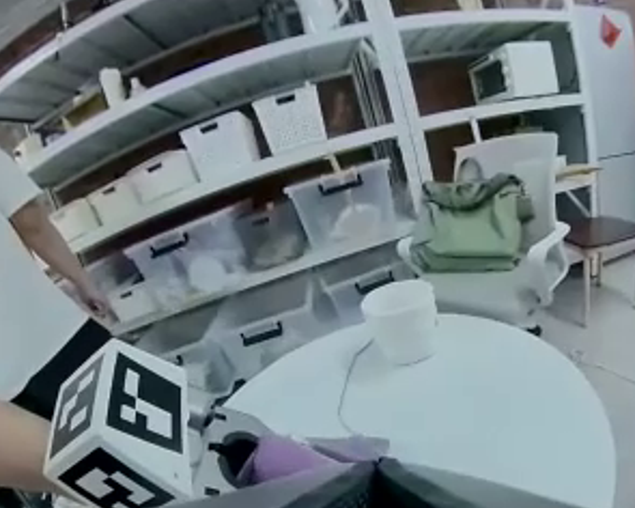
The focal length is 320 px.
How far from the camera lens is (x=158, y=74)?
5.688ft

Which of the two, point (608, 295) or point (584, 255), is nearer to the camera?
point (584, 255)

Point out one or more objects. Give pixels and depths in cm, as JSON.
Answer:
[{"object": "cloth", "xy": [289, 453], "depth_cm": 21.6}]

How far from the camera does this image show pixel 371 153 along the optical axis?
6.114 ft

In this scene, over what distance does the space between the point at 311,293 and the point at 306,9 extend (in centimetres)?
119.4

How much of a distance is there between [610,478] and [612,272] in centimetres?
198.6

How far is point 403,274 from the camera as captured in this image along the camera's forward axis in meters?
1.370

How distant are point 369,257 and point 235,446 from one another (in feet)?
4.195

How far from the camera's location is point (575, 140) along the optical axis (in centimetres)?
138.0

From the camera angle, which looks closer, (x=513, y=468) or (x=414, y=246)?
(x=513, y=468)

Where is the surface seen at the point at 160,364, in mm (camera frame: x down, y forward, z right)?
(70, 203, -106)

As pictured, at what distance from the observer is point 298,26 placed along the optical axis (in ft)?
4.195

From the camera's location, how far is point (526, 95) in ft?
4.229

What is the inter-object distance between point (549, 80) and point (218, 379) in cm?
209.2

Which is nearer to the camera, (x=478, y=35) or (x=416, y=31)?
(x=416, y=31)

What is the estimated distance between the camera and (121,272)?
1.567 meters

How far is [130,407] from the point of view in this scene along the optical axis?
6.22 inches

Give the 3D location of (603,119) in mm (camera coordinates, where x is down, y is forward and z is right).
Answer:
(-793, 1293, 1477)
